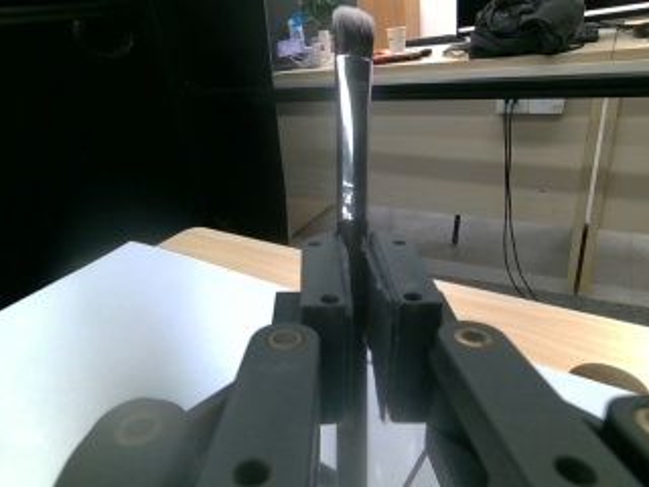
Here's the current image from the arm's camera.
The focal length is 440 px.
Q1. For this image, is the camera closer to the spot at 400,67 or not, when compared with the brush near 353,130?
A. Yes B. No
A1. B. No

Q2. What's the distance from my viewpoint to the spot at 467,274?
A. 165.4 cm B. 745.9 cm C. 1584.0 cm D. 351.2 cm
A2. A. 165.4 cm

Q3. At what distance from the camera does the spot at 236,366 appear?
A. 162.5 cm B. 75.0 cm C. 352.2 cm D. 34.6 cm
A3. D. 34.6 cm

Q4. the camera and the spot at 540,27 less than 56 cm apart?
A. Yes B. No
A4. B. No

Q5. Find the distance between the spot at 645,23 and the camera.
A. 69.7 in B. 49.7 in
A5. B. 49.7 in

